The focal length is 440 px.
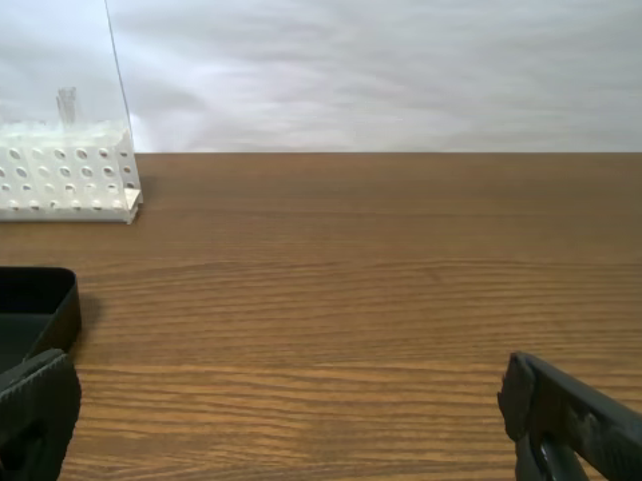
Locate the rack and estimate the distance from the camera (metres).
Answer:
[39, 174], 0.416 metres

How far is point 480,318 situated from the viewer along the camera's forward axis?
0.361 m

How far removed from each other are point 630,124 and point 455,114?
0.253m

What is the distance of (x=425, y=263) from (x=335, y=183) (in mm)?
177

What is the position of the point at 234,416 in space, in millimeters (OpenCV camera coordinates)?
(-55, 112, 273)

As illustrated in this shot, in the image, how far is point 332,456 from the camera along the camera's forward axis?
0.840 ft

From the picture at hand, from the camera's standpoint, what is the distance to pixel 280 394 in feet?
0.946

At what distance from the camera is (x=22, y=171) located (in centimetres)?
41.3

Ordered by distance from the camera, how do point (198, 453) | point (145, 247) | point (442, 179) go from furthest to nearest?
point (442, 179), point (145, 247), point (198, 453)

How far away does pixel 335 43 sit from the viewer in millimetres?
546

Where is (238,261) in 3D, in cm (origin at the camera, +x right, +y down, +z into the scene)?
(-7.8, 1.9, 40.6)

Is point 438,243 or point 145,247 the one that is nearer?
point 145,247

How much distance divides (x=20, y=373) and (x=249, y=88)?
537mm

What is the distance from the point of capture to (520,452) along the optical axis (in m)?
0.090

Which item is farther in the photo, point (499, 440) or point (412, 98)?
point (412, 98)

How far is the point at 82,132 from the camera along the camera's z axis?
419 mm

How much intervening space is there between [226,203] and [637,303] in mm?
402

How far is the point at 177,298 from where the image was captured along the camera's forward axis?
36.0 centimetres
